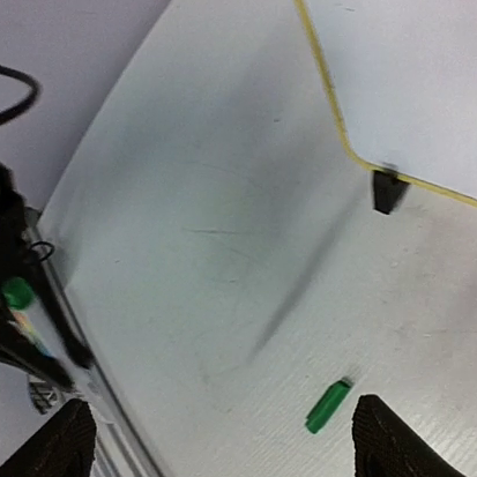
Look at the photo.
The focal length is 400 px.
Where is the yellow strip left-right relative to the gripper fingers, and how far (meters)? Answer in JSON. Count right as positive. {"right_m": 0.085}
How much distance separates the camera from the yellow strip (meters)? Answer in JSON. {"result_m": 0.263}
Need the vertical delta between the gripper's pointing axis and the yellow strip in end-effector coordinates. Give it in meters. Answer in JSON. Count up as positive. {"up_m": 0.014}
